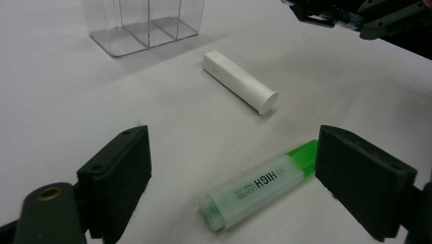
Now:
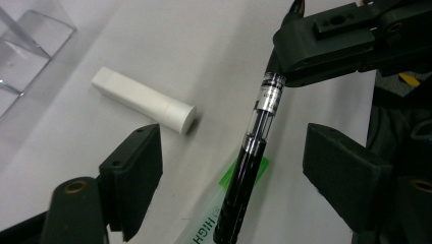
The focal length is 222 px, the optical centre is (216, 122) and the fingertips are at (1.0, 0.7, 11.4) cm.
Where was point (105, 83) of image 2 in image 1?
[214, 58]
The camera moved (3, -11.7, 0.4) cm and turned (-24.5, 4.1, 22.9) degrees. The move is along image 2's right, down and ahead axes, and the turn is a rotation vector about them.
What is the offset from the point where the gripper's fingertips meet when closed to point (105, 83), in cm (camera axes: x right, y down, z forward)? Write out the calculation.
Match in image 1: (214, 58)
Lens distortion: small
Without the rotation = (214, 58) rotated by (24.5, -4.1, -22.9) degrees = (142, -54)
Disparity in y = -54 - 83 = -137 px
Pixels from centre = -54 - 122 = -176 px
Depth = (focal length * move down - pixels from centre * move ahead) / disparity = (222 * (-11.7) - (-176) * 0.4) / (-137) = (-2597.4 - (-70.4)) / (-137) = -2527 / (-137) = 18.4 cm
Right of the camera = (x - centre x) * depth / focal length = (105 - 216) * 18.4 / 222 = -9.2 cm
Down from the camera = (y - centre y) * depth / focal length = (83 - 122) * 18.4 / 222 = -3.2 cm
From the fingertips = (right, down, depth) - fingertips = (-9.2, -3.2, 18.4) - (1.0, 0.7, 11.4) = (-10.2, -3.9, 7.0) cm
Is that point where the fingertips would close? no
